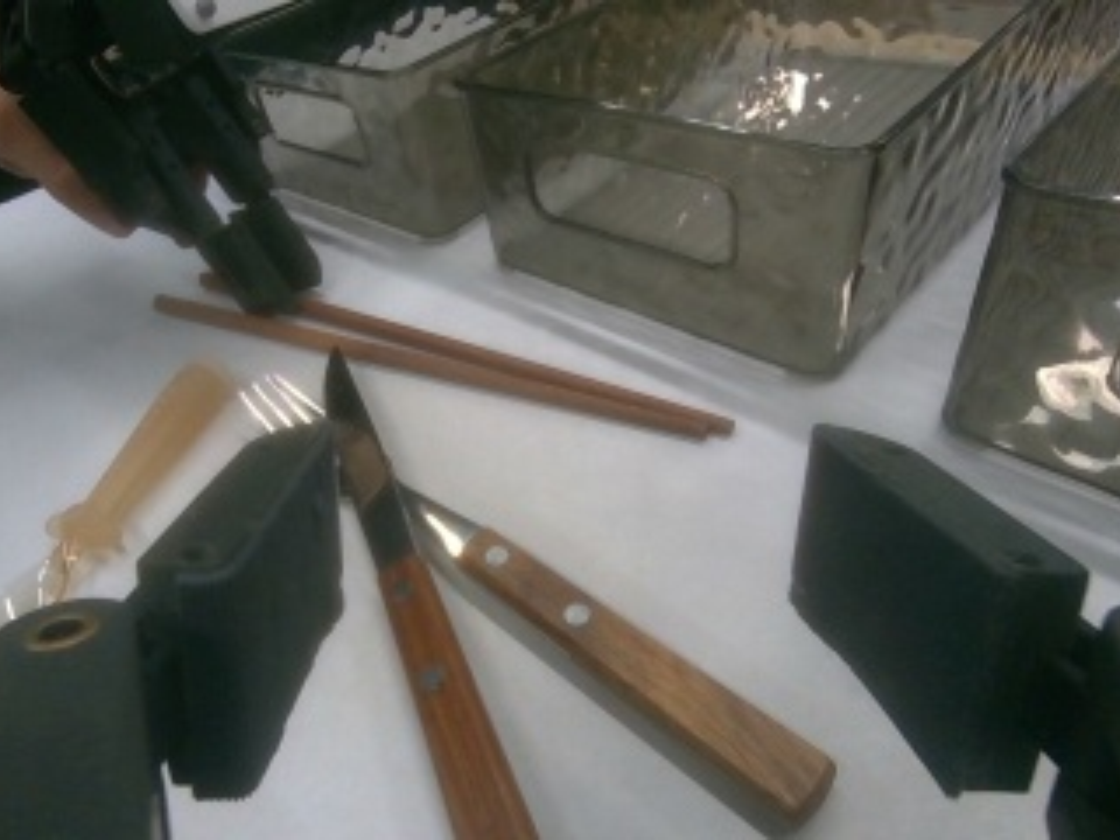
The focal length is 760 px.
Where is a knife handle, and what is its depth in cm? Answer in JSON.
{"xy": [477, 743], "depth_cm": 16.1}
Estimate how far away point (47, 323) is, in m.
0.349
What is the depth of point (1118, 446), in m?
0.179
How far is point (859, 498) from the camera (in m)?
0.087
